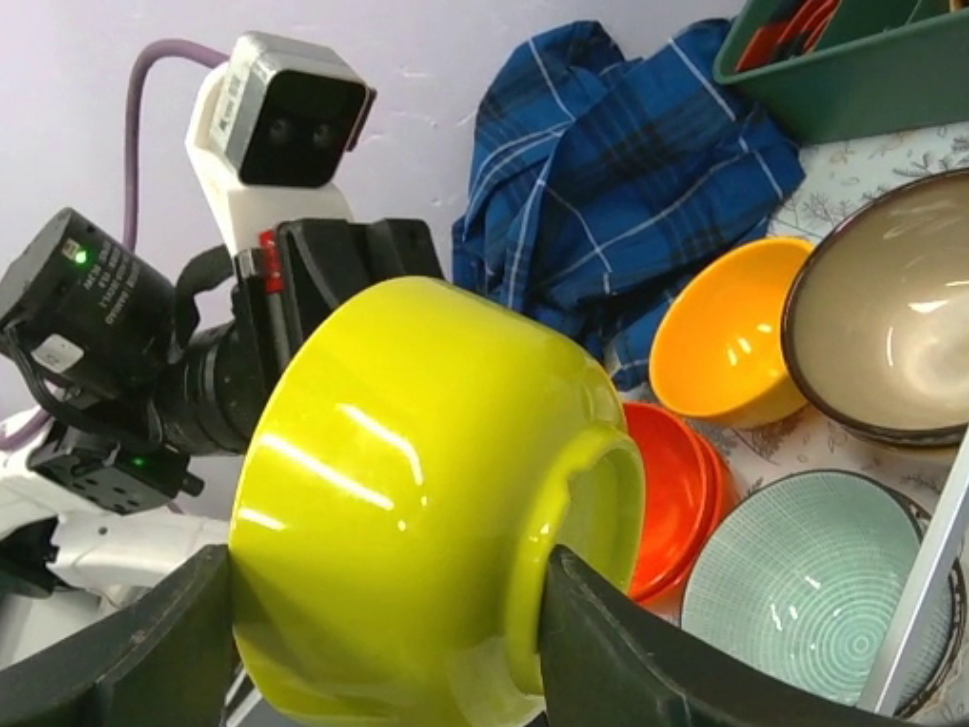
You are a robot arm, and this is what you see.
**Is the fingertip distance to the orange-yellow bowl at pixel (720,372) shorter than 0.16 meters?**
nope

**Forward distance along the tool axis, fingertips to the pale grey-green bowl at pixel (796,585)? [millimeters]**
95 millimeters

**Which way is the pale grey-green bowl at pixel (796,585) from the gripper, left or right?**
right

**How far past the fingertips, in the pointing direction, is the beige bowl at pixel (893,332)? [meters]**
0.181 meters

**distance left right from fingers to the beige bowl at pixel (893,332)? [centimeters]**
22.6 centimeters to the right

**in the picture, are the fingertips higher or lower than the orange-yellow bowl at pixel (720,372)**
lower

